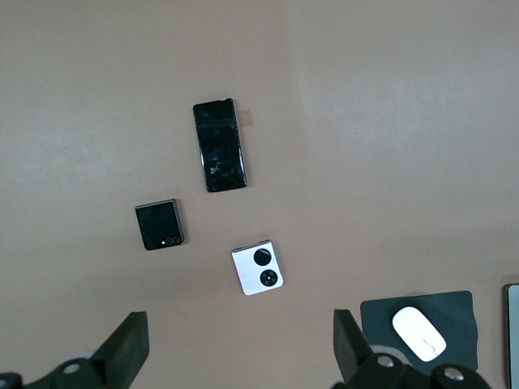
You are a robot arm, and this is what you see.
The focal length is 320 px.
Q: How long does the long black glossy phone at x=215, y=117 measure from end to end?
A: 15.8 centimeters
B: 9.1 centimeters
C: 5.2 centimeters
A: A: 15.8 centimeters
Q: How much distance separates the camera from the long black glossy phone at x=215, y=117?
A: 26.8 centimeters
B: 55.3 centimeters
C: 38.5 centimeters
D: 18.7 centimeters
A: B: 55.3 centimeters
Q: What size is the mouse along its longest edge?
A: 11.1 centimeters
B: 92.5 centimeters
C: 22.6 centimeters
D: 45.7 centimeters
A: A: 11.1 centimeters
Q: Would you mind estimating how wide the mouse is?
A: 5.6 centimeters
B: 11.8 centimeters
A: A: 5.6 centimeters
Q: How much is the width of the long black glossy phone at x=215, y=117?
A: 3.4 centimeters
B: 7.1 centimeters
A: B: 7.1 centimeters
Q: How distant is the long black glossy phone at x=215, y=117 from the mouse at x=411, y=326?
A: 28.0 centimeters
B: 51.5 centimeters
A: B: 51.5 centimeters
